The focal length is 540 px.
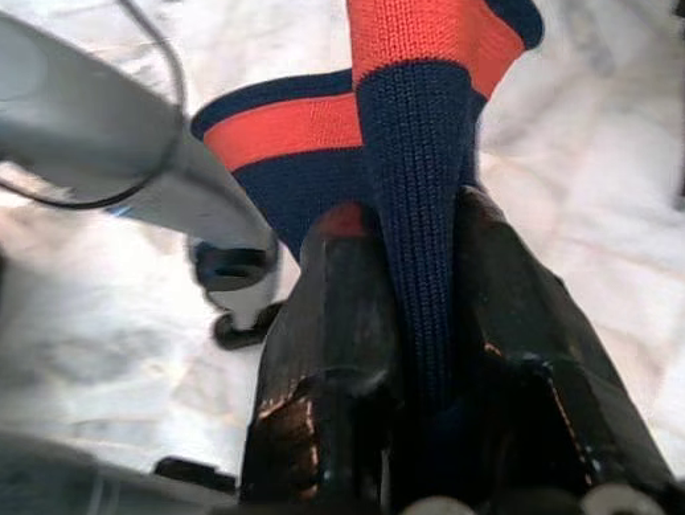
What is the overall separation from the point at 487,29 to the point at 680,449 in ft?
3.11

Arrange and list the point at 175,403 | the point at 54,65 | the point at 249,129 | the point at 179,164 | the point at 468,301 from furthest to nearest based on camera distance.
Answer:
the point at 175,403 > the point at 179,164 > the point at 54,65 > the point at 249,129 > the point at 468,301

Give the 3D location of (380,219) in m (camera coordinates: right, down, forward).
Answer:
(0.005, -0.005, 0.070)

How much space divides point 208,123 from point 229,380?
0.81 meters

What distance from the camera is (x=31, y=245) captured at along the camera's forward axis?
998mm

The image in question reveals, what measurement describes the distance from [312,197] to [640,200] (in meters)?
1.04

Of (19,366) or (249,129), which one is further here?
(19,366)

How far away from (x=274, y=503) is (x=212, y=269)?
505 millimetres

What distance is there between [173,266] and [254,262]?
1.484ft

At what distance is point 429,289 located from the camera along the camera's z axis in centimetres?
6.5

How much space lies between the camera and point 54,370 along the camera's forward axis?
910 millimetres

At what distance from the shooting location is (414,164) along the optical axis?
0.221 feet

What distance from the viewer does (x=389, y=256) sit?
0.07m

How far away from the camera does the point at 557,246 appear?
950mm

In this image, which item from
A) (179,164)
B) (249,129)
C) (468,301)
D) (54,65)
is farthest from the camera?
(179,164)

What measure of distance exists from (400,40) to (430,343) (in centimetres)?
4.1

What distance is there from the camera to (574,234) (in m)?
0.96

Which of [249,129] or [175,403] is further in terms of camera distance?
[175,403]

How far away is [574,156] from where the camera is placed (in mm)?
1021

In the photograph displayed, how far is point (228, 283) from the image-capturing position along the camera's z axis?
58.0cm

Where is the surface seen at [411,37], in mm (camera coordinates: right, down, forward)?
(9, -30, 71)

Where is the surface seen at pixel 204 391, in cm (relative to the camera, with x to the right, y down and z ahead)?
(-22.4, 21.6, 88.1)

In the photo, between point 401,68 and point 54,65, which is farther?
point 54,65
